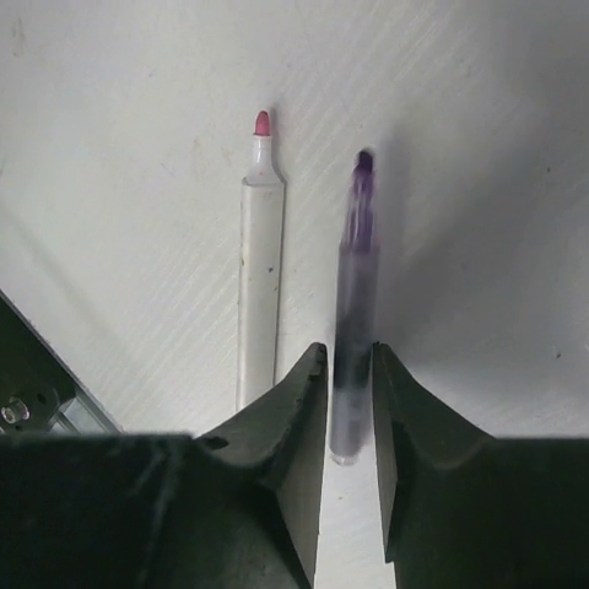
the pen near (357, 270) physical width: 0.4 inches
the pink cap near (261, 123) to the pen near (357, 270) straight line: 1.9 inches
